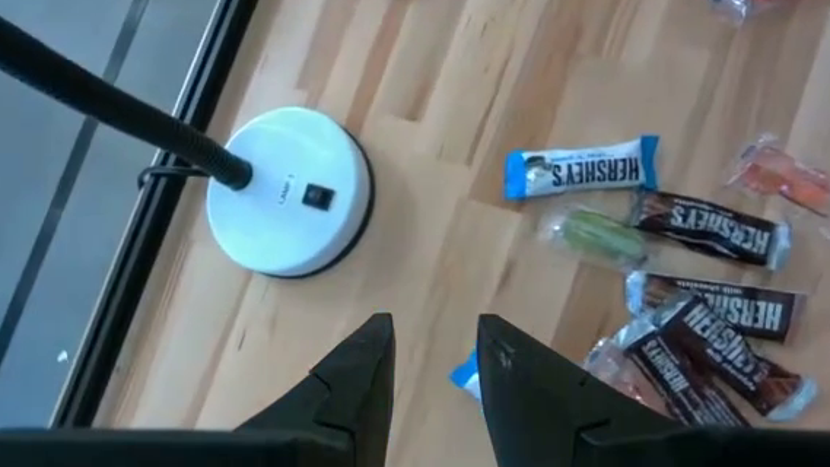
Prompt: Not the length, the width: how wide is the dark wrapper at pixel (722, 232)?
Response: 28 millimetres.

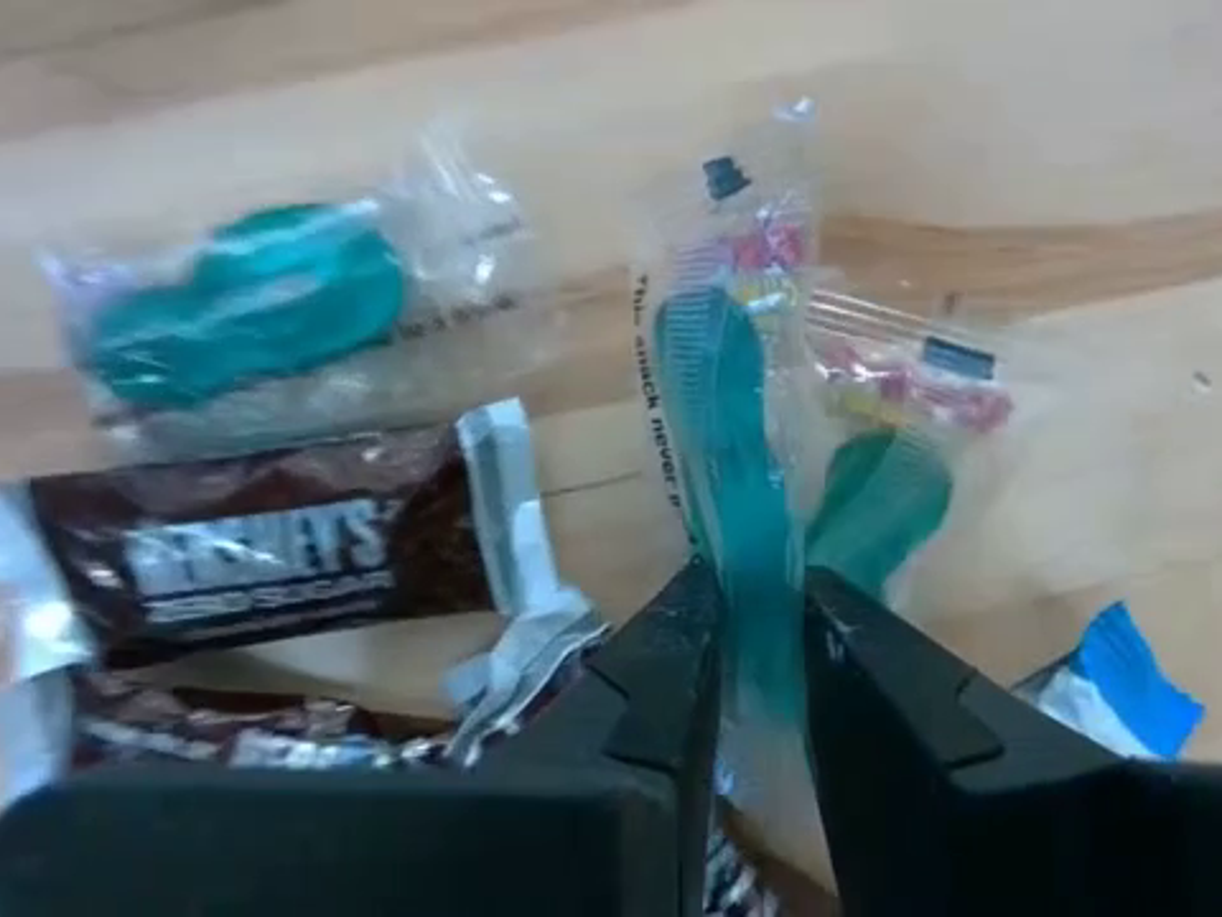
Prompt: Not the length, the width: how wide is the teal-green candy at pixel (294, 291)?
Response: 21 millimetres.

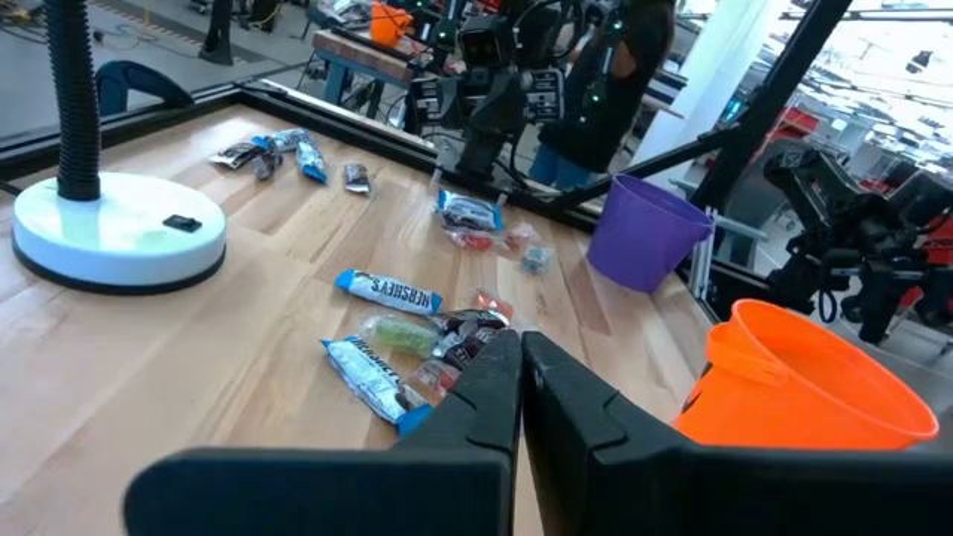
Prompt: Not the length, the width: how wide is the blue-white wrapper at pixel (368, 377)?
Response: 27 millimetres.

